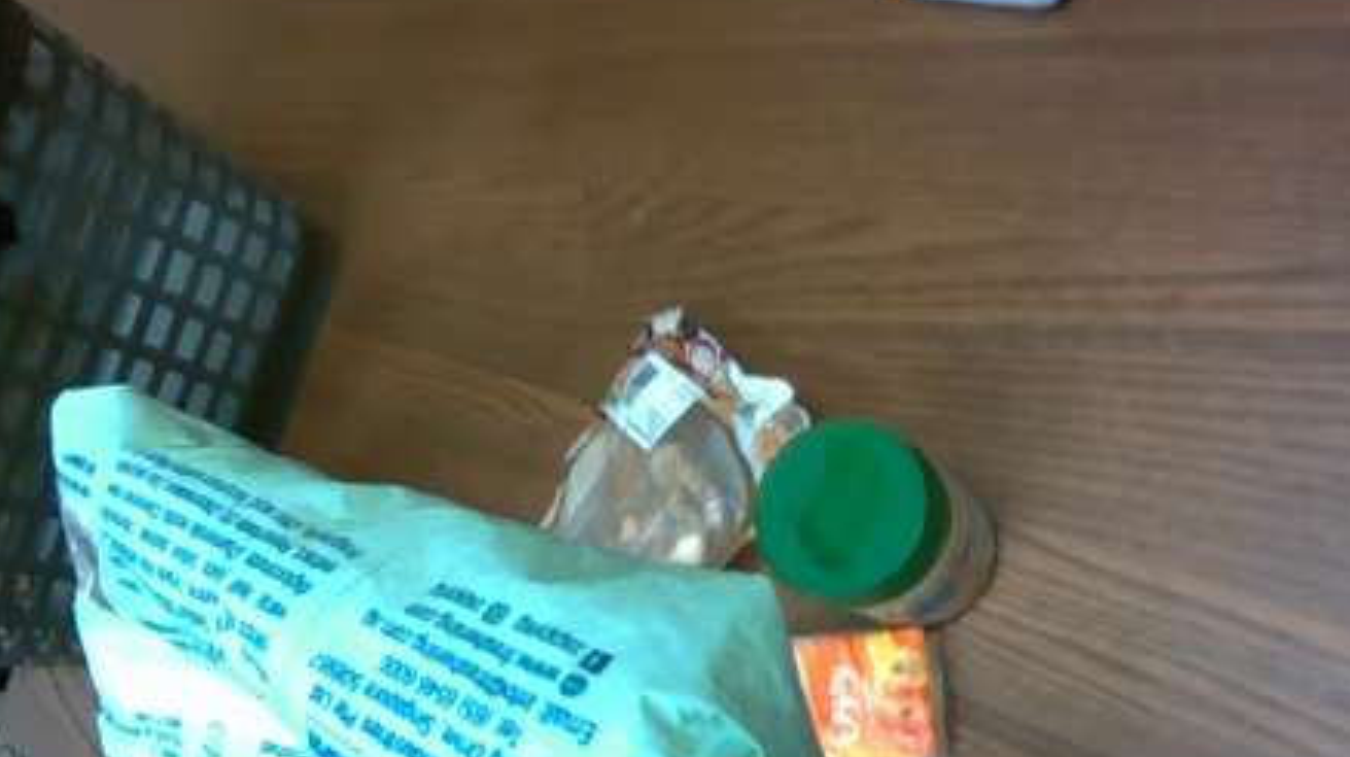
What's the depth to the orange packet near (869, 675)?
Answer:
39.5 cm.
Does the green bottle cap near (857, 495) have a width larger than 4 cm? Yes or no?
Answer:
Yes.
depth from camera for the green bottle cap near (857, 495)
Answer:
35.4 cm.
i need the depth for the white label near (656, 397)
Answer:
48.5 cm.
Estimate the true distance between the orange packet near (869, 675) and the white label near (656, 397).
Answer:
16.8 cm.
